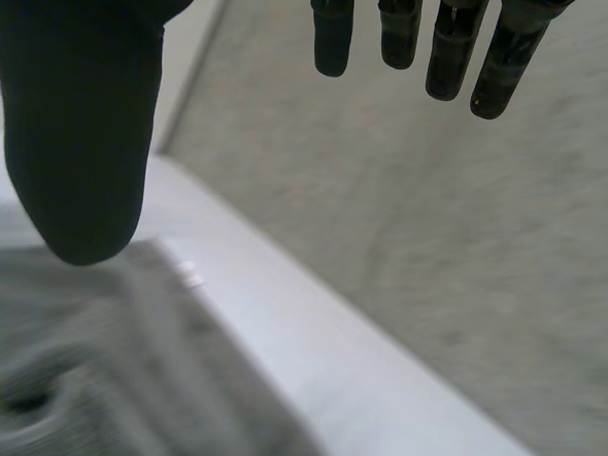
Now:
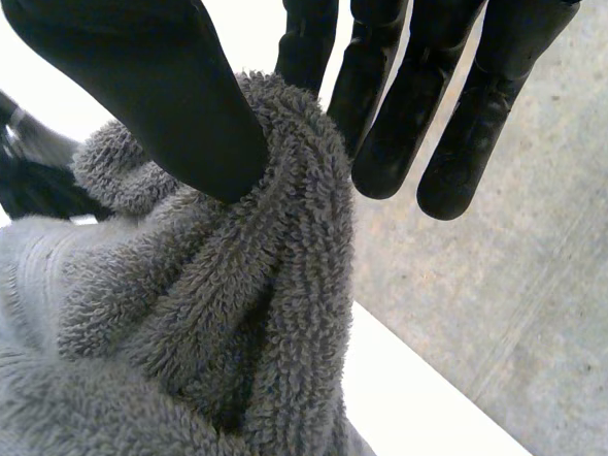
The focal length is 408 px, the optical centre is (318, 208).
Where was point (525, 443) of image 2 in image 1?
[374, 320]
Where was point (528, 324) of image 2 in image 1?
[380, 225]
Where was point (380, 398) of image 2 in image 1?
[247, 293]
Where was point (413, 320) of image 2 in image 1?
[290, 229]
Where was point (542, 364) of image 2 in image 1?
[389, 257]
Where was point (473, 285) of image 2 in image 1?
[338, 195]
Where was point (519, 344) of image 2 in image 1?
[373, 242]
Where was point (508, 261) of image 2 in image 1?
[366, 172]
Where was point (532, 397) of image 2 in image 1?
[380, 284]
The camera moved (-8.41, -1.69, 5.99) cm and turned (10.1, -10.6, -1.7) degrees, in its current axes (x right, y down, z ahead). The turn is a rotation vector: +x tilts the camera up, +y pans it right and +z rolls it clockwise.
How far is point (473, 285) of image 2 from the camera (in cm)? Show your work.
In image 1: (338, 195)
Lens distortion: small
Corrected for the turn = (338, 195) rotated by (-10.1, 10.6, 1.7) degrees = (415, 270)
Disparity in x = 415 − 473 = -58 px
Pixels from centre = 415 − 318 = 97 px
Depth = (focal length × move right − pixels from centre × move ahead) / disparity = (408 × (-8.41) − 97 × 5.99) / (-58) = (-3431.28 − 581.03) / (-58) = -4012.31 / (-58) = 69.2 cm
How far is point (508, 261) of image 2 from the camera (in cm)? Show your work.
In image 1: (366, 172)
Lens distortion: small
Corrected for the turn = (366, 172) rotated by (-10.1, 10.6, 1.7) degrees = (445, 247)
Disparity in x = 445 − 508 = -63 px
Pixels from centre = 445 − 318 = 127 px
Depth = (focal length × move right − pixels from centre × move ahead) / disparity = (408 × (-8.41) − 127 × 5.99) / (-63) = (-3431.28 − 760.73) / (-63) = -4192.01 / (-63) = 66.5 cm
